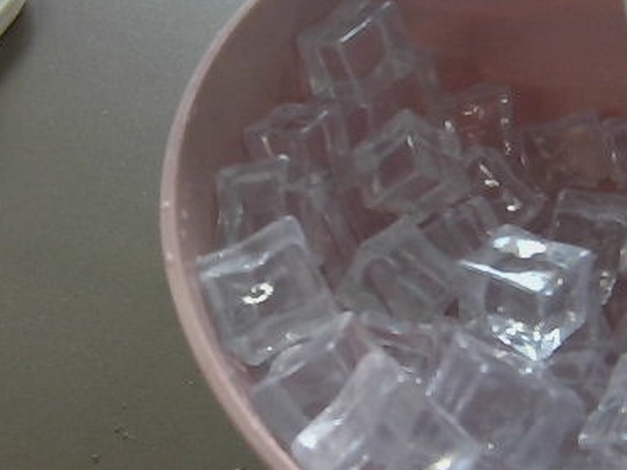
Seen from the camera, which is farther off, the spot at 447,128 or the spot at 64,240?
the spot at 64,240
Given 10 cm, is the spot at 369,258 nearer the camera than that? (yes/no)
no
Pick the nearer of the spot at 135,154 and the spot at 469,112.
the spot at 469,112
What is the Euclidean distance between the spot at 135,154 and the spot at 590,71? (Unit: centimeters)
16.6 cm
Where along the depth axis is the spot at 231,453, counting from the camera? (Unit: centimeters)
23.0 cm
